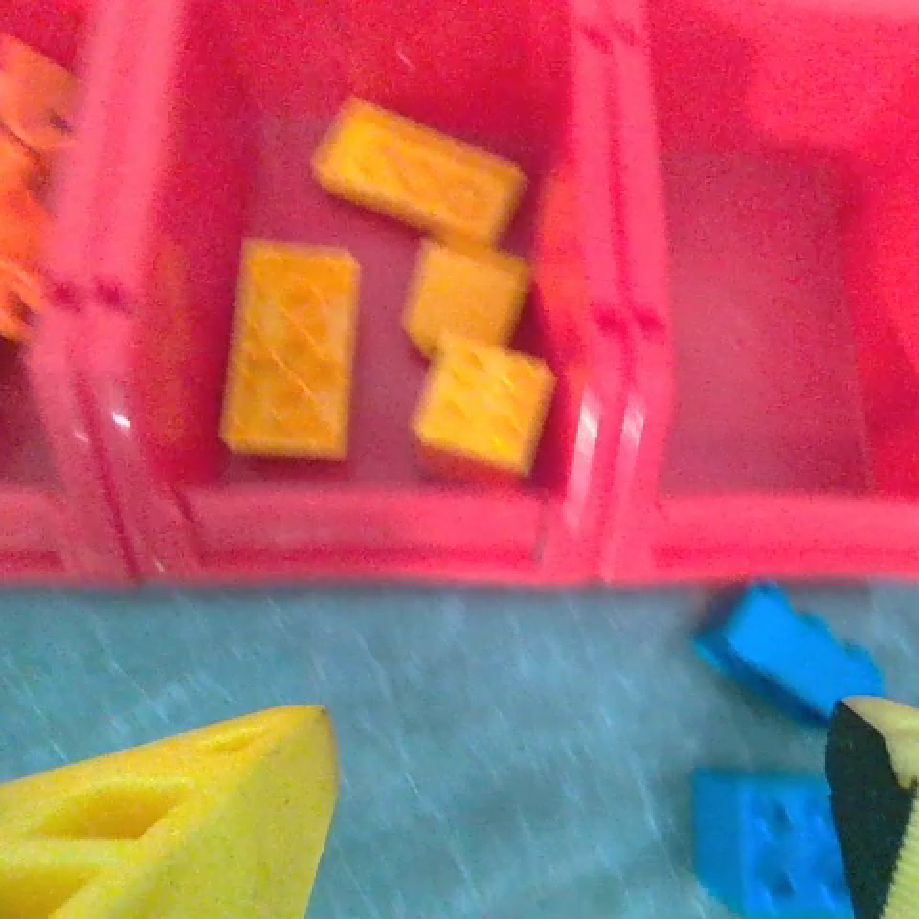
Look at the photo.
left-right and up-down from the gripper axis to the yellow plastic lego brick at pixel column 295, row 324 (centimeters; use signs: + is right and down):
-8.4, -1.1
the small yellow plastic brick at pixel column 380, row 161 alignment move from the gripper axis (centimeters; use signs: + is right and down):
-6.8, -5.3
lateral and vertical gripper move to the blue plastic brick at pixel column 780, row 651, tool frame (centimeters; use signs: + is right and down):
+5.9, +7.2
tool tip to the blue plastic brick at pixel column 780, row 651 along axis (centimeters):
10.3
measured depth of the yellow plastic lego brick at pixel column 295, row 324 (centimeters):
22.4
